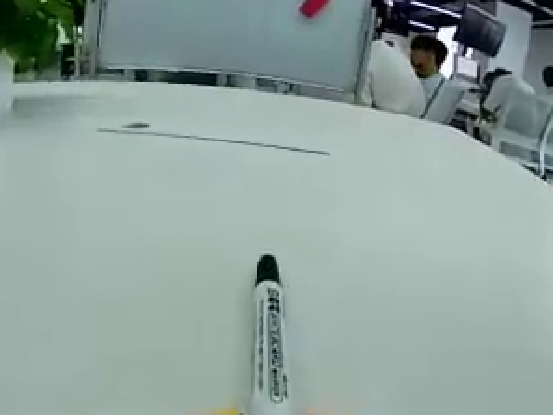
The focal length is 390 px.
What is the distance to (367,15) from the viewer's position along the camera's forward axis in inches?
46.83

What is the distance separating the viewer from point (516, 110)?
92.83 inches

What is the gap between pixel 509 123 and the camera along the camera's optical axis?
240.0 cm

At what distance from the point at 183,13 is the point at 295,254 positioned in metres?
1.20

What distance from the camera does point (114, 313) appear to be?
0.16 m

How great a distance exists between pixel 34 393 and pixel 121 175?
242 millimetres

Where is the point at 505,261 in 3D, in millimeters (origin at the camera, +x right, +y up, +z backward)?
(181, -39, -271)

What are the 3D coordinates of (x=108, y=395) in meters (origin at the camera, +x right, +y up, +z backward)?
(-0.061, -0.067, -0.121)

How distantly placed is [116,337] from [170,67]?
1257 mm

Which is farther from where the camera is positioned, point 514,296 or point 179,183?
point 179,183

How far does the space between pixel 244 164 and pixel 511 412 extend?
32.6cm

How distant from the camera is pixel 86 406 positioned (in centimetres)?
11.4

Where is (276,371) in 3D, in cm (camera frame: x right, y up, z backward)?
(0.0, -6.1, -13.7)

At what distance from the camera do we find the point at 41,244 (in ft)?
0.68

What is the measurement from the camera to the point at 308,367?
15.2 centimetres

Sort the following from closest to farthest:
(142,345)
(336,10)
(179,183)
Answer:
(142,345), (179,183), (336,10)

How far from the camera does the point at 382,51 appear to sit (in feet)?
5.66

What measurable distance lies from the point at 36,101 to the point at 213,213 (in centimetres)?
66.6

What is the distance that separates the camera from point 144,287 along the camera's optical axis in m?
0.19

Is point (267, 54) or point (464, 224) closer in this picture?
point (464, 224)

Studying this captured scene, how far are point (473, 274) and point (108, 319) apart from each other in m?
0.23

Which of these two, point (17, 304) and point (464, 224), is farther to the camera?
point (464, 224)

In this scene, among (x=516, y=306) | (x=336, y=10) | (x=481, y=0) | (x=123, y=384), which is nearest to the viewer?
(x=123, y=384)
